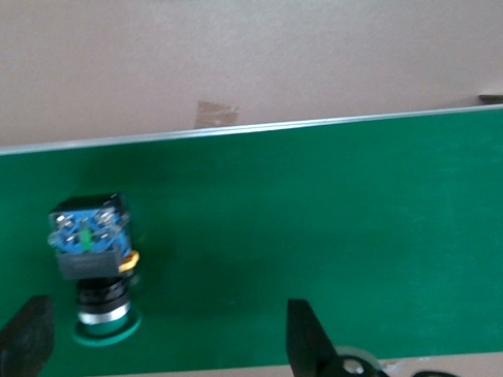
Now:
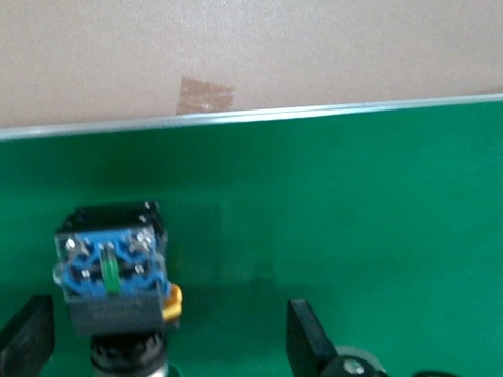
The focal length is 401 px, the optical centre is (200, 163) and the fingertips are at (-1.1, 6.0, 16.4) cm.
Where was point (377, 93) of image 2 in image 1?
[349, 109]
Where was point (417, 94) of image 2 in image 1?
[382, 110]
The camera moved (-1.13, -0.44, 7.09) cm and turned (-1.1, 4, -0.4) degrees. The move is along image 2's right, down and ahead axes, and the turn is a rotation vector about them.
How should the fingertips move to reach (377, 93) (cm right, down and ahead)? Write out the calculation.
Match in image 1: (349, 109)
Lens distortion: small
Corrected for the turn = (349, 109) rotated by (1.1, -4, 0.4) degrees = (319, 103)
Parallax in x = 319 - 377 = -58 px
Pixels from centre = 319 - 200 = 119 px
Depth = (focal length * move right - pixels from centre * move ahead) / parallax = (401 * (-1.13) - 119 * 7.09) / (-58) = (-453.13 - 843.71) / (-58) = -1296.84 / (-58) = 22.4 cm
Right of the camera = (x - centre x) * depth / focal length = (377 - 200) * 22.4 / 401 = 9.9 cm
Down from the camera = (y - centre y) * depth / focal length = (93 - 163) * 22.4 / 401 = -3.9 cm
Offset = (right, down, depth) - fingertips = (9.9, -3.9, 22.4) - (-1.1, 6.0, 16.4) = (11.0, -9.9, 6.0) cm
Between the fingers? no
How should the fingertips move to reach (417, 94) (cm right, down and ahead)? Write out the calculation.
Match in image 1: (382, 110)
Lens distortion: small
Corrected for the turn = (382, 110) rotated by (1.1, -4, 0.4) degrees = (350, 105)
Parallax in x = 350 - 417 = -67 px
Pixels from centre = 350 - 200 = 150 px
Depth = (focal length * move right - pixels from centre * move ahead) / parallax = (401 * (-1.13) - 150 * 7.09) / (-67) = (-453.13 - 1063.5) / (-67) = -1516.63 / (-67) = 22.6 cm
Right of the camera = (x - centre x) * depth / focal length = (417 - 200) * 22.6 / 401 = 12.2 cm
Down from the camera = (y - centre y) * depth / focal length = (94 - 163) * 22.6 / 401 = -3.9 cm
Offset = (right, down, depth) - fingertips = (12.2, -3.9, 22.6) - (-1.1, 6.0, 16.4) = (13.3, -9.9, 6.2) cm
Between the fingers? no
